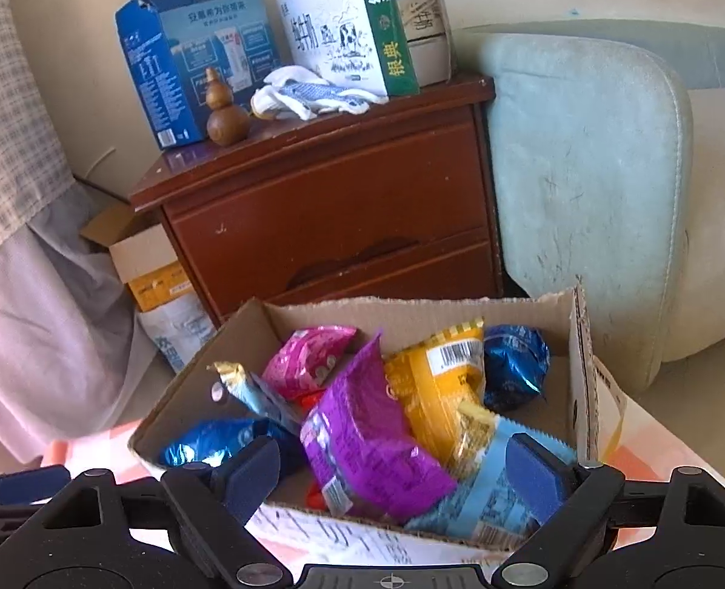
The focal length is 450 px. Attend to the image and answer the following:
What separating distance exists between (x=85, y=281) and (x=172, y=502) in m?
0.716

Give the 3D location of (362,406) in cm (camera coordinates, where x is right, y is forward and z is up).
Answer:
(0.0, 23.4, -5.9)

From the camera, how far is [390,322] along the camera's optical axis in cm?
37.6

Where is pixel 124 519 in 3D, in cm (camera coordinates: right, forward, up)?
(-4.3, 6.5, -3.8)

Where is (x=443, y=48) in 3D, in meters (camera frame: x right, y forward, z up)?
(0.098, 0.516, 0.319)

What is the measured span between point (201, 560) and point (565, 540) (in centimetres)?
6.0

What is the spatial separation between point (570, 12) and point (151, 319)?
3.646ft

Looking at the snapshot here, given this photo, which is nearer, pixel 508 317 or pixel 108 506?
pixel 108 506

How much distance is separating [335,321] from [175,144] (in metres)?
0.491

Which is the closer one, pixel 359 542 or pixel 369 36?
pixel 359 542

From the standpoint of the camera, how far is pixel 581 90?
1.182 ft

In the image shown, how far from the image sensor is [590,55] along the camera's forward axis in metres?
0.334

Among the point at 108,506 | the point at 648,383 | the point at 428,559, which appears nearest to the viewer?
the point at 108,506

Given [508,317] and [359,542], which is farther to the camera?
[508,317]

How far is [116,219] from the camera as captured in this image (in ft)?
2.583

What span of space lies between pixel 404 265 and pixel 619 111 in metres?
0.387

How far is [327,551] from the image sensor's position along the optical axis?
0.797 feet

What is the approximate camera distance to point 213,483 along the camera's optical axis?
9.0 cm

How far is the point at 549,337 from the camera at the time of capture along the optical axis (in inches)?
12.80

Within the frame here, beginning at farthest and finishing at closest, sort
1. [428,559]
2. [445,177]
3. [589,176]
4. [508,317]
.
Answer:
[445,177]
[589,176]
[508,317]
[428,559]

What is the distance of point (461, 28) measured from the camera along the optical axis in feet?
2.734

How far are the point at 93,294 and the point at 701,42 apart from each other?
151.9 cm

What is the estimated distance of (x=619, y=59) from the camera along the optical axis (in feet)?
1.001
